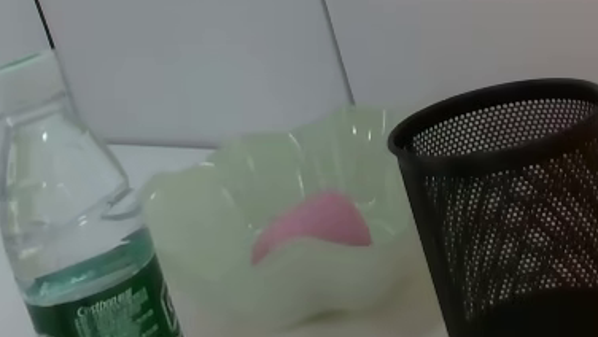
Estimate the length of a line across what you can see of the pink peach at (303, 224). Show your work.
Physical size ≈ 5.1 cm
Edges: (264, 231), (362, 215)
Apparent size = sqrt((362 - 264)^2 + (231 - 215)^2) = 99 px
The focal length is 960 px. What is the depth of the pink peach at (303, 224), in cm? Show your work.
Depth = focal length * physical size / apparent size = 960 * 5.1 / 99 = 49.5 cm
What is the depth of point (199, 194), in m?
0.599
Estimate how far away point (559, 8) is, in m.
0.543
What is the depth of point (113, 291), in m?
0.390
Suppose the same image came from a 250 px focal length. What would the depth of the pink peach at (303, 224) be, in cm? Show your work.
Depth = focal length * physical size / apparent size = 250 * 5.1 / 99 = 12.9 cm
